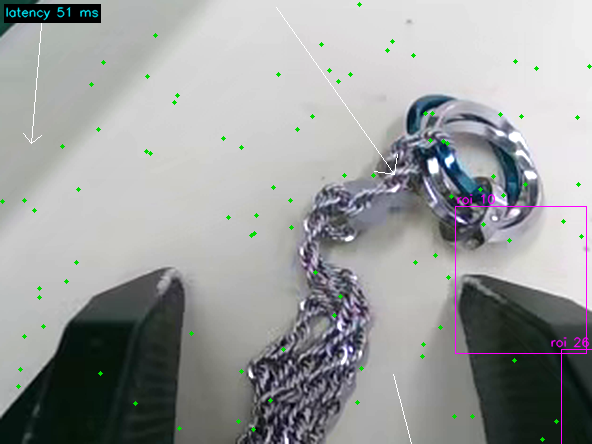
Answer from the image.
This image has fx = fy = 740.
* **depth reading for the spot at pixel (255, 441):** 9.4 centimeters
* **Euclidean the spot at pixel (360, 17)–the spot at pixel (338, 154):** 2.8 centimeters
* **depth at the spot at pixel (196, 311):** 10.2 centimeters
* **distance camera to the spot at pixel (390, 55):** 12.4 centimeters
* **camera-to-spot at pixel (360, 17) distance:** 12.8 centimeters
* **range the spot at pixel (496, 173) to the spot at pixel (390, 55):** 2.7 centimeters
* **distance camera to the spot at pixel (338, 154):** 11.4 centimeters
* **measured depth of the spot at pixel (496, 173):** 11.4 centimeters
